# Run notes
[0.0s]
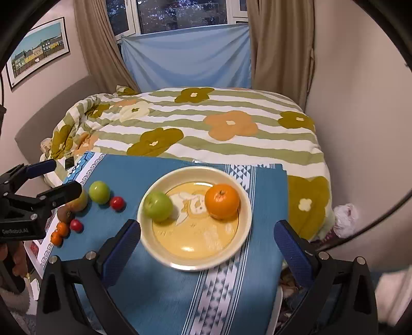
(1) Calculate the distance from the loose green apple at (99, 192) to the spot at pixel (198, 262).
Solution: Taking depth into account, the loose green apple at (99, 192) and the spot at pixel (198, 262) are 255 millimetres apart.
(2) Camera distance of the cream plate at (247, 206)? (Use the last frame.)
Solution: In camera coordinates, the cream plate at (247, 206) has a depth of 256 millimetres.
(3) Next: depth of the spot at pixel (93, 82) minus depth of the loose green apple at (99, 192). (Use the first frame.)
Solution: The distance from the camera to the spot at pixel (93, 82) exceeds that to the loose green apple at (99, 192) by 878 millimetres.
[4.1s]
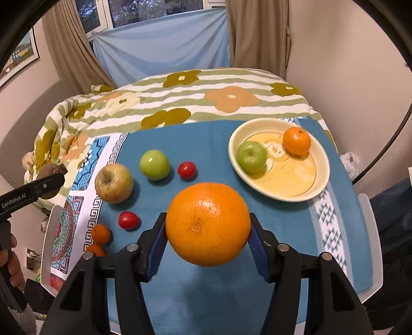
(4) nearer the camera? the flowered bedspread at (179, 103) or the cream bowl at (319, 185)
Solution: Looking at the flowered bedspread at (179, 103) and the cream bowl at (319, 185), the camera sits closer to the cream bowl.
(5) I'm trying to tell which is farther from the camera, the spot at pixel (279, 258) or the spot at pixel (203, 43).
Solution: Of the spot at pixel (279, 258) and the spot at pixel (203, 43), the one with the larger depth is the spot at pixel (203, 43).
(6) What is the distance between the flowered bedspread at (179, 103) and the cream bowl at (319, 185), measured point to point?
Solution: The direct distance between the flowered bedspread at (179, 103) and the cream bowl at (319, 185) works out to 758 millimetres.
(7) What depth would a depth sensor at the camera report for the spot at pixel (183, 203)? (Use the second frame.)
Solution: The spot at pixel (183, 203) lies at roughly 94 millimetres from the camera.
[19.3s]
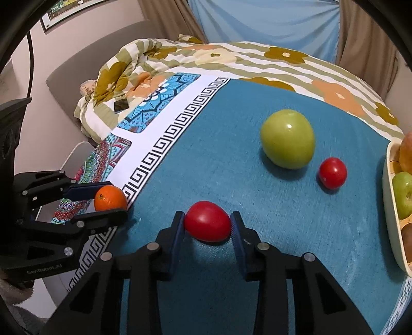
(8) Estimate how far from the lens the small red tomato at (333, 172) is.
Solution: The z-distance from the camera to the small red tomato at (333, 172) is 109 millimetres.
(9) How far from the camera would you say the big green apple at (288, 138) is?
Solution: The estimated depth of the big green apple at (288, 138) from the camera is 110 millimetres.
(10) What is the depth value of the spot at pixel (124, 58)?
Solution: From the lens, the spot at pixel (124, 58) is about 619 millimetres away.
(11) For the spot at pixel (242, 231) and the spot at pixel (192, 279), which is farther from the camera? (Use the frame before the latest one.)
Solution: Depth comparison of the spot at pixel (242, 231) and the spot at pixel (192, 279): the farther is the spot at pixel (192, 279).
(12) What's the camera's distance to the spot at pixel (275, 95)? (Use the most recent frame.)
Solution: The photo places the spot at pixel (275, 95) at a depth of 208 millimetres.
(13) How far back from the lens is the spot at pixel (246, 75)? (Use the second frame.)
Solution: In camera coordinates, the spot at pixel (246, 75) has a depth of 923 millimetres.
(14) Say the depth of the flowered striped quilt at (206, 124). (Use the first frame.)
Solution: The flowered striped quilt at (206, 124) sits 796 millimetres from the camera.
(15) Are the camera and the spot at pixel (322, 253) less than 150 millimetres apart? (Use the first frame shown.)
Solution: Yes.
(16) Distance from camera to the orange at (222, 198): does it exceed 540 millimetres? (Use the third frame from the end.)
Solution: No.
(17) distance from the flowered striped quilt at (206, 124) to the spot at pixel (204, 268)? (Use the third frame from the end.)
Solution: Straight-line distance, the flowered striped quilt at (206, 124) to the spot at pixel (204, 268): 721 millimetres.
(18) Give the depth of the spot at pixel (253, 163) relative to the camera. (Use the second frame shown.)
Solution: Relative to the camera, the spot at pixel (253, 163) sits at a depth of 236 millimetres.
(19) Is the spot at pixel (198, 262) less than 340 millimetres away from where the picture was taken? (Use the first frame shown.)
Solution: Yes.
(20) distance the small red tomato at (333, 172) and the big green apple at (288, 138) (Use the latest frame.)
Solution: In the real scene, the small red tomato at (333, 172) and the big green apple at (288, 138) are separated by 57 millimetres, point to point.
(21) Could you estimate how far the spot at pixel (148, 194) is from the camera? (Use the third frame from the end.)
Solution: The spot at pixel (148, 194) lies at roughly 268 millimetres from the camera.
